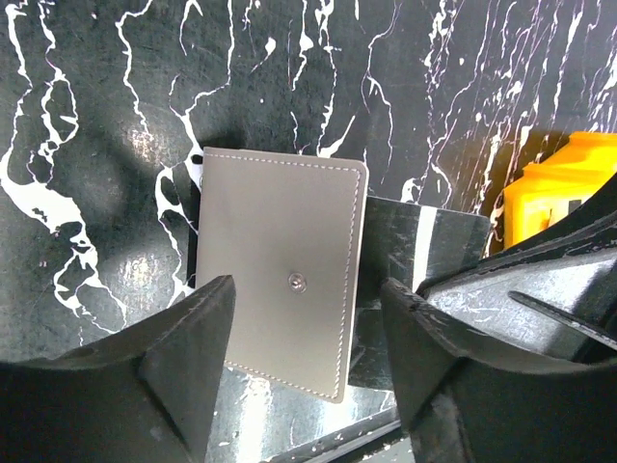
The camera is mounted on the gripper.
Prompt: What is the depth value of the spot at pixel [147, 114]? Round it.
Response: 6 in

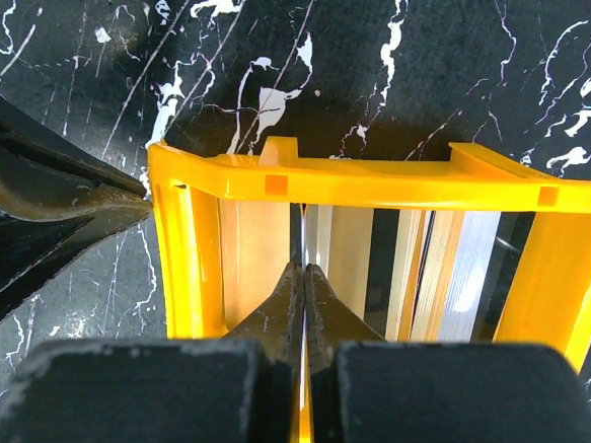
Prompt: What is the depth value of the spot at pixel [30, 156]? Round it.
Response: 5 in

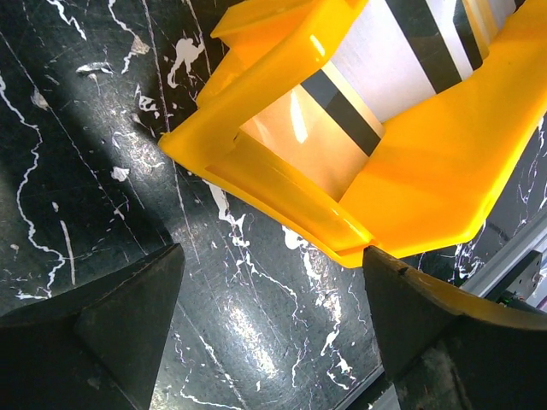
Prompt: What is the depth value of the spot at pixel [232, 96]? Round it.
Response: 4 in

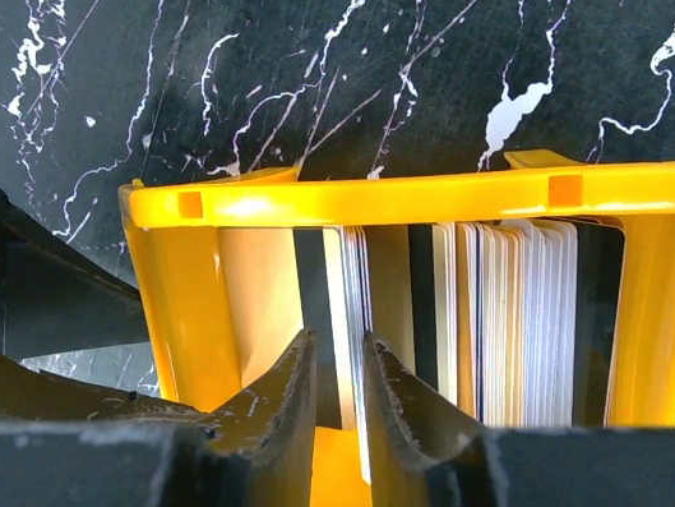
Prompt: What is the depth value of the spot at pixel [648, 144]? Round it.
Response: 7 in

